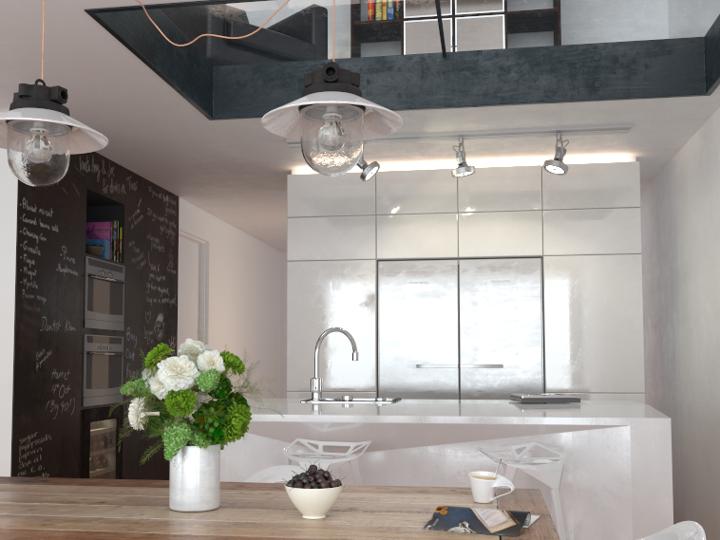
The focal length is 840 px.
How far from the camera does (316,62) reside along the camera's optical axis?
4.78m

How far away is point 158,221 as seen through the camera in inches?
261

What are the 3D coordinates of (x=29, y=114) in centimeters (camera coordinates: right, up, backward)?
(-87, 41, -222)

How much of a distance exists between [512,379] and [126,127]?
294cm

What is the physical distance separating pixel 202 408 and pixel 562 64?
3.21m

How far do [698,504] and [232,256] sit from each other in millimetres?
5089

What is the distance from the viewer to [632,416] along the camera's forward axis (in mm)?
3715

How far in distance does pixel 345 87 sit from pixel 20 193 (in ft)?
10.1

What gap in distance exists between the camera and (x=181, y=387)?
2098 mm

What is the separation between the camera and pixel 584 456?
145 inches

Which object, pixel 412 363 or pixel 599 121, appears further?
pixel 412 363

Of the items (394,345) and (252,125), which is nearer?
(252,125)

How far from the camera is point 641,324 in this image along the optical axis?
5.54 m

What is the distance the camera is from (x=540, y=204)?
5722mm

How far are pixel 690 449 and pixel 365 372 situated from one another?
7.06 ft

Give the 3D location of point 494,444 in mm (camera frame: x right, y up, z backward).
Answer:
(606, -789, -3781)

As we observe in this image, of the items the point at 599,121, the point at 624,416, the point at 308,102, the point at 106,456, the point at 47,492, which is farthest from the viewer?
the point at 106,456

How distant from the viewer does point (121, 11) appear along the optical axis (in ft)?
11.9

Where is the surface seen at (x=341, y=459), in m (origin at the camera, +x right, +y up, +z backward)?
(-0.08, -0.81, -3.55)

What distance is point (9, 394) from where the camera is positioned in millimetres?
4526

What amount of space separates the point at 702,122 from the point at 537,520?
12.0 feet

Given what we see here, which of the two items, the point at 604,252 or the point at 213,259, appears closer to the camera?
the point at 604,252

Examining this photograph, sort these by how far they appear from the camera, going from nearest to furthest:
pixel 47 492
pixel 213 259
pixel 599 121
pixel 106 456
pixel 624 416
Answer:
pixel 47 492 < pixel 624 416 < pixel 599 121 < pixel 106 456 < pixel 213 259
